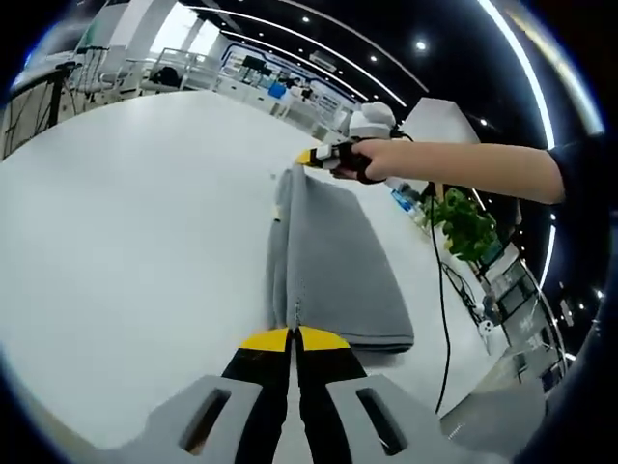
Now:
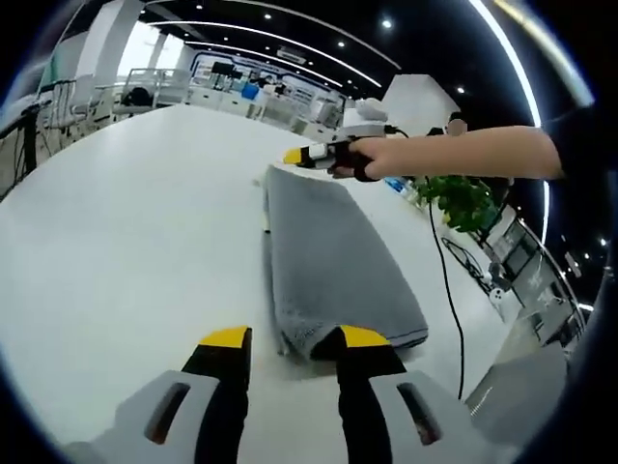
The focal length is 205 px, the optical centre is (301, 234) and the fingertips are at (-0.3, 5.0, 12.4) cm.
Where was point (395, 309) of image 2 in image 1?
[387, 320]
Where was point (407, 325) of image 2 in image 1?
[394, 329]
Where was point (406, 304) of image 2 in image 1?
[398, 317]
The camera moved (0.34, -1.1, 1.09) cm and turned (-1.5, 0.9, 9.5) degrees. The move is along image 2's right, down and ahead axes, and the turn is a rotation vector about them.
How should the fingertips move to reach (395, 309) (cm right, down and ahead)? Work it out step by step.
Same point in image 1: (387, 320)
Lens distortion: too large to triangulate
Depth by eye ≈ 18.6 cm
Right of the camera ≈ 9.7 cm
Down from the camera ≈ 7.7 cm
Offset = (right, down, depth) - fingertips = (9.7, 7.7, 18.6) - (-0.3, 5.0, 12.4) = (10.0, 2.7, 6.2) cm
Between the fingers? no
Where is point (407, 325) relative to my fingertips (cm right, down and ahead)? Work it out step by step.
Same point in image 1: (394, 329)
Lens distortion: too large to triangulate
Depth by eye ≈ 17.3 cm
Right of the camera ≈ 10.6 cm
Down from the camera ≈ 9.1 cm
Offset = (right, down, depth) - fingertips = (10.6, 9.1, 17.3) - (-0.3, 5.0, 12.4) = (10.9, 4.1, 4.9) cm
Between the fingers? no
